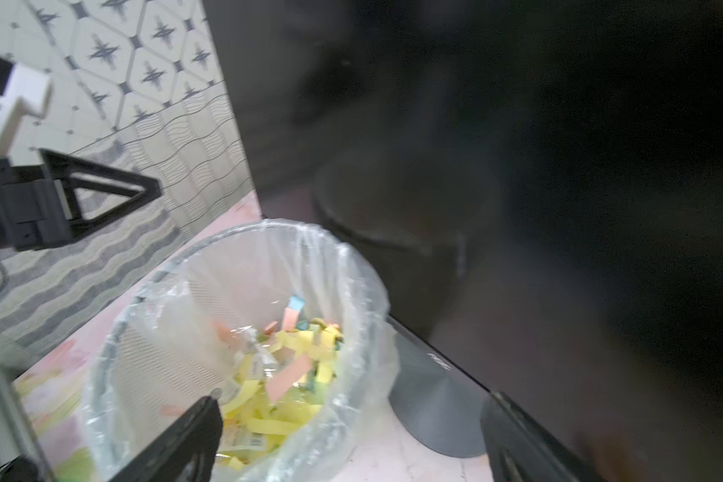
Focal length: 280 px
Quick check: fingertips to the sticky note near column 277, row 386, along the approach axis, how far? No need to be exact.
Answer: 13 centimeters
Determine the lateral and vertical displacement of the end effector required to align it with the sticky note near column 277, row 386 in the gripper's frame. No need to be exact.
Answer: 7 centimeters left and 16 centimeters down
